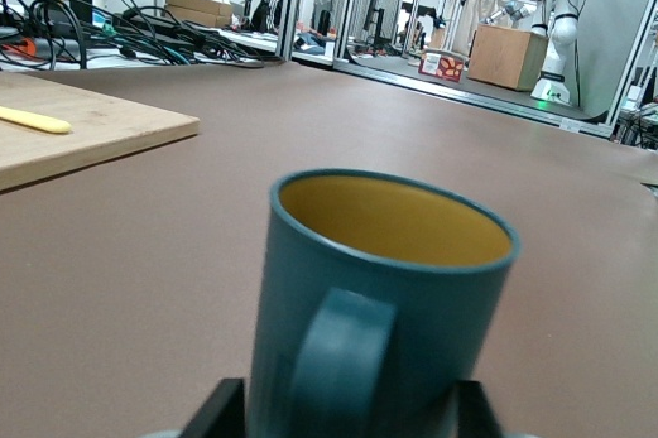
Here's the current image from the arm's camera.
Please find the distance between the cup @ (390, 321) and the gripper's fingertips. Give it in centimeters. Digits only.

6

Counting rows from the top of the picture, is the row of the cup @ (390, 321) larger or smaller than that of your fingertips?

smaller

